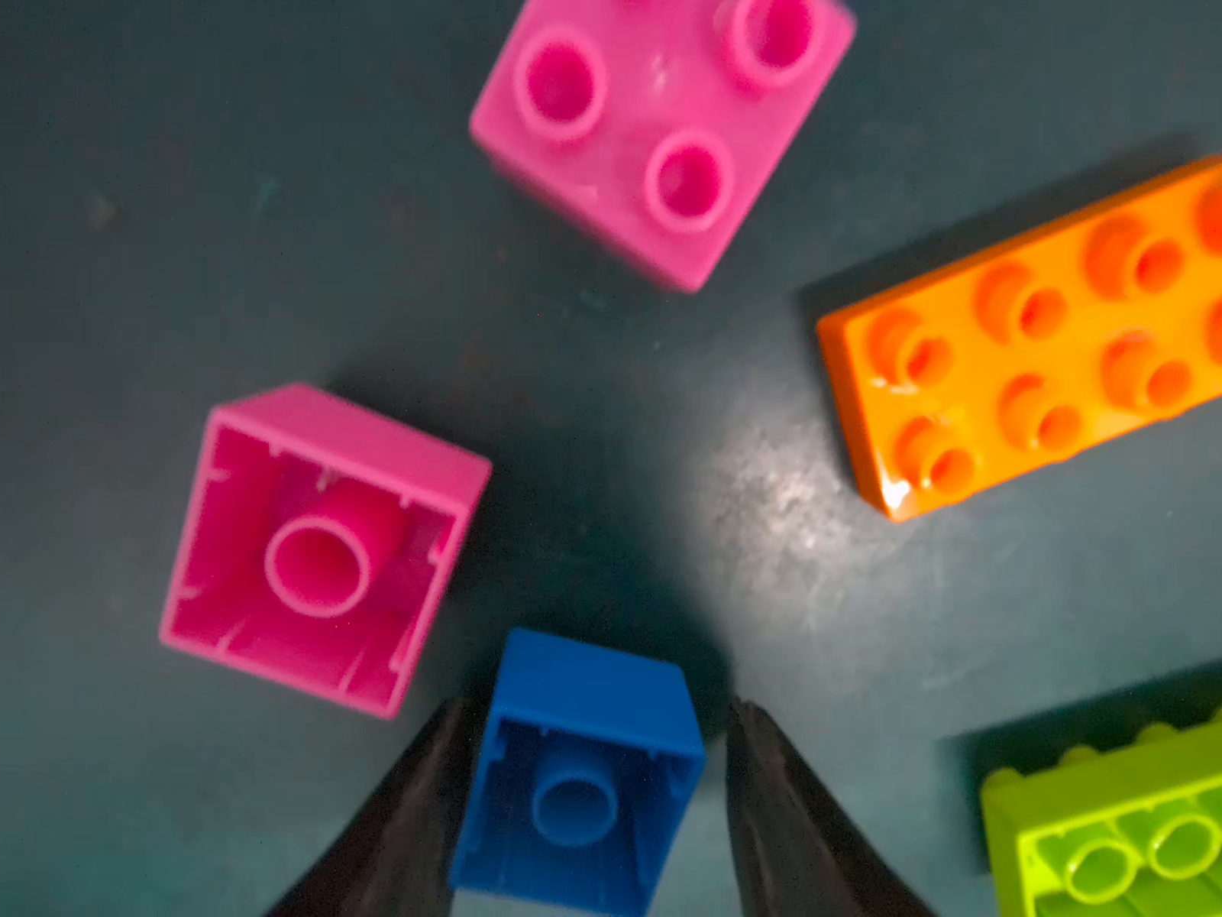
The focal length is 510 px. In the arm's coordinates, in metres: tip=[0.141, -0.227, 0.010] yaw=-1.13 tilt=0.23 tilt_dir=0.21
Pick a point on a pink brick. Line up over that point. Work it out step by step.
Pink brick: at (333, 501)
Going straight down, the gripper lands at: (603, 735)
Offset right in the picture ≈ -0.036 m
Offset up in the picture ≈ 0.049 m
Picture right, in the arm's axes = (cos(yaw), sin(yaw)) = (cos(-1.13), sin(-1.13)) = (0.427, -0.904)
Picture up, in the arm's axes = (-sin(yaw), cos(yaw)) = (0.904, 0.427)
Move = offset right × picture right + offset up × picture up = -0.036 × (0.427, -0.904) + 0.049 × (0.904, 0.427) = (0.029, 0.053) m
New position = tip + move = (0.141, -0.227) + (0.029, 0.053) = (0.170, -0.174) m
Distance to move = √(0.029² + 0.053²) = 0.060 m
Lined up already (within 0.02 m)? 0.060 ≥ 0.02, so no
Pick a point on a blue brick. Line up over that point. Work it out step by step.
Blue brick: at (593, 756)
Going straight down, the gripper lands at: (603, 735)
Offset right in the picture ≈ -0.002 m
Offset up in the picture ≈ 0.010 m (measured in the arm's xy plane; from this camera angle, the point appears below the landing spot)
Picture right, in the arm's axes = (cos(yaw), sin(yaw)) = (cos(-1.13), sin(-1.13)) = (0.427, -0.904)
Picture up, in the arm's axes = (-sin(yaw), cos(yaw)) = (0.904, 0.427)
Move = offset right × picture right + offset up × picture up = -0.002 × (0.427, -0.904) + 0.010 × (0.904, 0.427) = (0.008, 0.006) m
New position = tip + move = (0.141, -0.227) + (0.008, 0.006) = (0.149, -0.221) m
Distance to move = √(0.008² + 0.006²) = 0.010 m
Lined up already (within 0.02 m)? 0.010 < 0.02, so yes
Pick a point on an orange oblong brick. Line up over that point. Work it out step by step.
Orange oblong brick: at (1112, 319)
Going straight down, the gripper lands at: (603, 735)
Offset right in the picture ≈ 0.075 m
Offset up in the picture ≈ 0.070 m
Picture right, in the arm's axes = (cos(yaw), sin(yaw)) = (cos(-1.13), sin(-1.13)) = (0.427, -0.904)
Picture up, in the arm's axes = (-sin(yaw), cos(yaw)) = (0.904, 0.427)
Move = offset right × picture right + offset up × picture up = 0.075 × (0.427, -0.904) + 0.070 × (0.904, 0.427) = (0.095, -0.038) m
New position = tip + move = (0.141, -0.227) + (0.095, -0.038) = (0.236, -0.265) m
Distance to move = √(0.095² + (-0.038)²) = 0.102 m
Lined up already (within 0.02 m)? 0.102 ≥ 0.02, so no
